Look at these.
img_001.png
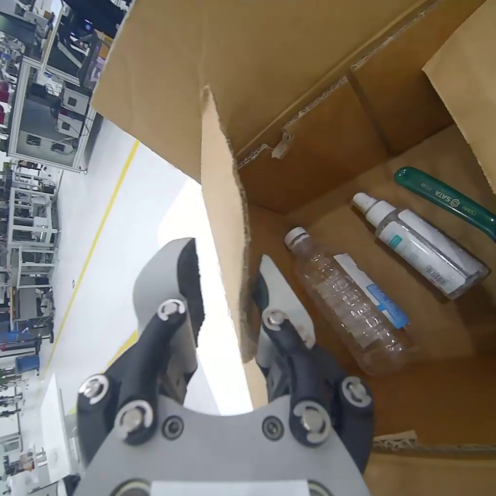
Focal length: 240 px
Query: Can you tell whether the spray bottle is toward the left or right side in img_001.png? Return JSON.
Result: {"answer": "right"}
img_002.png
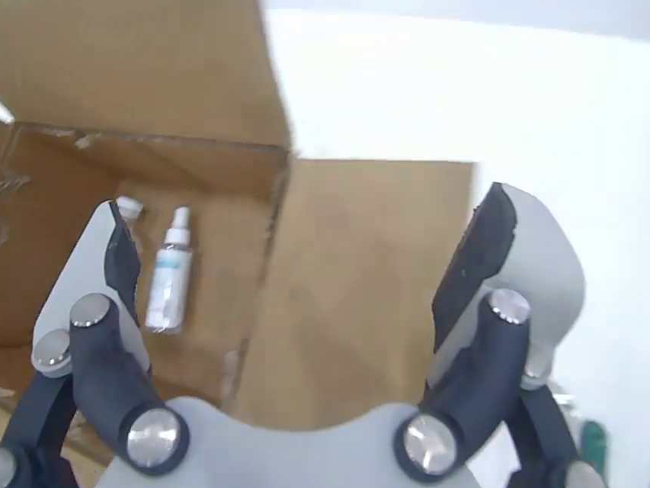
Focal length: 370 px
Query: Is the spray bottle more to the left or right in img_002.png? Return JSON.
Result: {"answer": "left"}
